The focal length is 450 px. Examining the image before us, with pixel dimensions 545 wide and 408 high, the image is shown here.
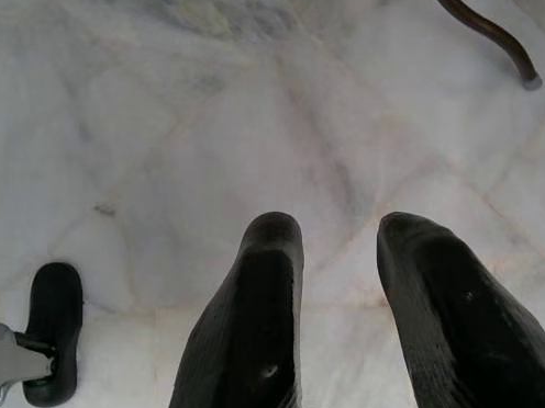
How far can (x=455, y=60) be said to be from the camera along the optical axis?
2.386 feet

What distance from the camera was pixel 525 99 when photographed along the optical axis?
720 millimetres

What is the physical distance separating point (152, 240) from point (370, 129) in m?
0.377

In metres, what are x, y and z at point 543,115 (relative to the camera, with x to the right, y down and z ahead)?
(0.450, -0.147, 0.714)

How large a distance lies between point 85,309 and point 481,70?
73.1 cm

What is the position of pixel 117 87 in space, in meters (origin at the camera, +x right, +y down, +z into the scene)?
(-0.246, -0.186, 0.717)

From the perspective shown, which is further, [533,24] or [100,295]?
[533,24]

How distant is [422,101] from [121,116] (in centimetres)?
48.0

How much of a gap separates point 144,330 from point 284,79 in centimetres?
43.7

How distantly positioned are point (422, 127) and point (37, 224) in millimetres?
609

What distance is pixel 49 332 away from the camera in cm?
61.4

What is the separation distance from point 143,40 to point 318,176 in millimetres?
361

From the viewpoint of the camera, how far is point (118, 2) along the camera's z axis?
744mm

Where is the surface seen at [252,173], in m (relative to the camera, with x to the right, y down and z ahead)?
(-0.030, -0.047, 0.689)

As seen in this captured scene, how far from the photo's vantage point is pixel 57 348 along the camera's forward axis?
0.612 m

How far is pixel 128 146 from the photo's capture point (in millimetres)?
699

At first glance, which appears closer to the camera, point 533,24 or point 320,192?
point 320,192

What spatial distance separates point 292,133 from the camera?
69.9cm

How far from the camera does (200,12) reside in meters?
0.737

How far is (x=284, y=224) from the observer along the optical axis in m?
0.091
